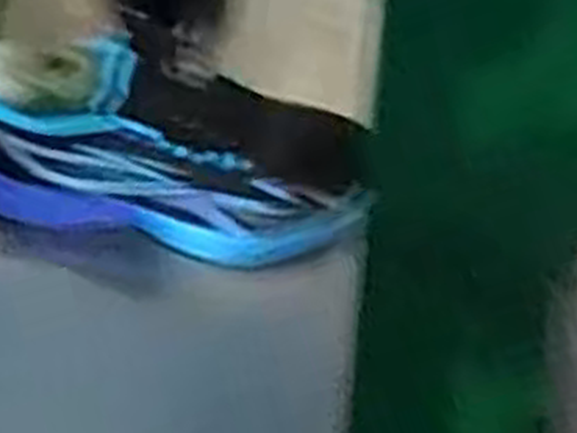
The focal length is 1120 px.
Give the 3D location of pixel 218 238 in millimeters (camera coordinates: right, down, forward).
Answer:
(-39, 12, 626)

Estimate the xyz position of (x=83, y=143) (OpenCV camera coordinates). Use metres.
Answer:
(-0.106, -0.038, 0.575)

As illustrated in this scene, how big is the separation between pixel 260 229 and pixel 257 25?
0.549 ft

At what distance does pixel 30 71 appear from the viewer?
562 mm

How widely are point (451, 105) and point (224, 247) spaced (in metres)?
1.079

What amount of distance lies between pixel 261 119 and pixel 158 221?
0.080 metres

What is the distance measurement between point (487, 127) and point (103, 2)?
3.216 ft

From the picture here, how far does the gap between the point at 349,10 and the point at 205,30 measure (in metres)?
0.124

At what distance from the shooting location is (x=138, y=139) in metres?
0.573

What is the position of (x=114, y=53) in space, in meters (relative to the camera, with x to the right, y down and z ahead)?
(-0.086, -0.081, 0.550)

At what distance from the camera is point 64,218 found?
24.54 inches

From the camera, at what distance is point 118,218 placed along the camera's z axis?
2.029ft

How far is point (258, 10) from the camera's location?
0.725 m

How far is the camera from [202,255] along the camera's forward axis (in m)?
0.634

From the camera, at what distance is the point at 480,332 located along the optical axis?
1301mm

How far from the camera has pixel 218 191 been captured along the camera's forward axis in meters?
0.605

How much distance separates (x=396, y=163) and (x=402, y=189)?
0.040 m

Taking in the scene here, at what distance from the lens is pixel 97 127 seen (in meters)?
0.563
